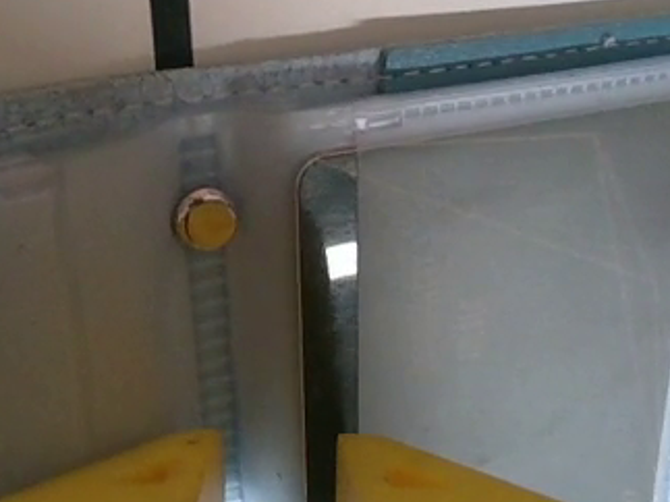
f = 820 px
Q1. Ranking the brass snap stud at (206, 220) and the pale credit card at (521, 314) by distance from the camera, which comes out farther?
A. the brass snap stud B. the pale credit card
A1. B.

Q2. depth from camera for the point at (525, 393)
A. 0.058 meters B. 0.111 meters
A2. B.

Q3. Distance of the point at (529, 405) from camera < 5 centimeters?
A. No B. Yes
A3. A.

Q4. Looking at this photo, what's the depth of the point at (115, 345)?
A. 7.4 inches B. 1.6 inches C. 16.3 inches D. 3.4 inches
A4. D.

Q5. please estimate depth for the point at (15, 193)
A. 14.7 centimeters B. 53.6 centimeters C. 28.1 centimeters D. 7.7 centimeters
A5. D.

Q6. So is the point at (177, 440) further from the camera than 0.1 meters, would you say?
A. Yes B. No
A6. B.

